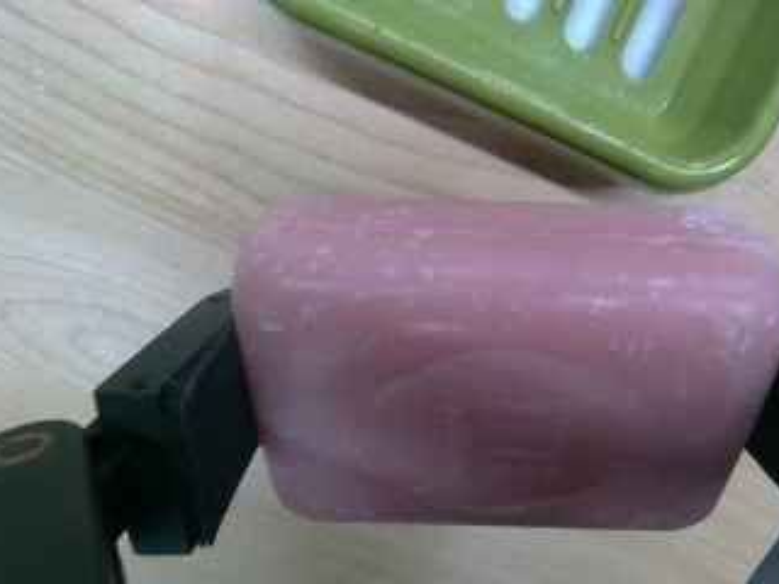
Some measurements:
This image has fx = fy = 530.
Pushed sideways the long way to the frame's border, which border does the pink soap bar hit, right or left?
Answer:
left
If someone accidentally deleted half the image and the pink soap bar survived, which half went, left or right?
Answer:
left
